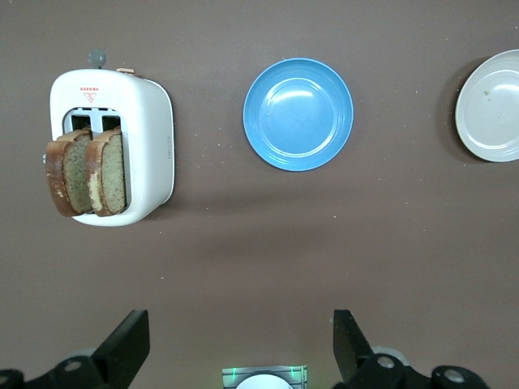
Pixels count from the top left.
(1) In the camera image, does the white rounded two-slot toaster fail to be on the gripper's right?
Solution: yes
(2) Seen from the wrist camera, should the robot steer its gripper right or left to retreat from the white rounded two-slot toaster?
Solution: right
